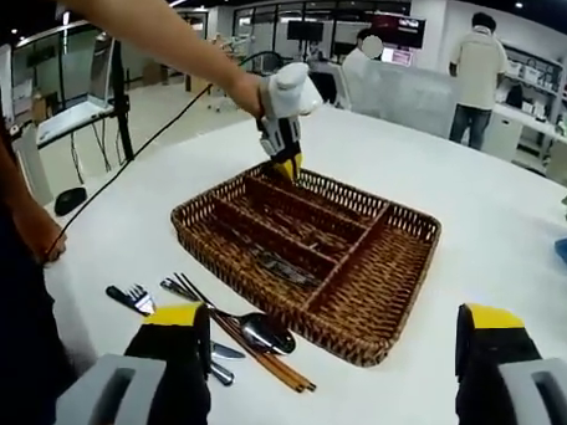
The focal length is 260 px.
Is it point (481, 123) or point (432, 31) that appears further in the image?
point (432, 31)

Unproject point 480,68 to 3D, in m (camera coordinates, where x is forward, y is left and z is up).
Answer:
(1.368, -1.479, 1.107)

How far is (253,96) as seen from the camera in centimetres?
35.7

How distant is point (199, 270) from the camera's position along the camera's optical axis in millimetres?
367

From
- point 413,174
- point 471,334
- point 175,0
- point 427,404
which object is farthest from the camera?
point 175,0

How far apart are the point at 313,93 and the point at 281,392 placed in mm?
377

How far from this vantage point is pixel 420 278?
11.04 inches

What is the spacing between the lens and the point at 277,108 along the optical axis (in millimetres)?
347

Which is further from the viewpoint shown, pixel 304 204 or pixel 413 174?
pixel 413 174

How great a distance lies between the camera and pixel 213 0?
4636 millimetres

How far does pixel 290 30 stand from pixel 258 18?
2649 millimetres

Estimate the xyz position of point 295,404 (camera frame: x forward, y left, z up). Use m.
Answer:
(0.216, -0.002, -0.196)

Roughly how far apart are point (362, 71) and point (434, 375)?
1.236 metres

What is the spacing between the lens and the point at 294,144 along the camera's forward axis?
43.0 centimetres

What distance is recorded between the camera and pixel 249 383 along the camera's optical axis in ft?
0.774

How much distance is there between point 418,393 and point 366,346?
9.6cm

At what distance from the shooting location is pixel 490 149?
6.814ft

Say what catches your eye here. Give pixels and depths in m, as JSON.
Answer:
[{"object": "fork", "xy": [134, 297], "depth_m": 0.312}, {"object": "spoon", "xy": [264, 332], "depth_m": 0.280}, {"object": "tray", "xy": [397, 297], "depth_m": 0.313}]
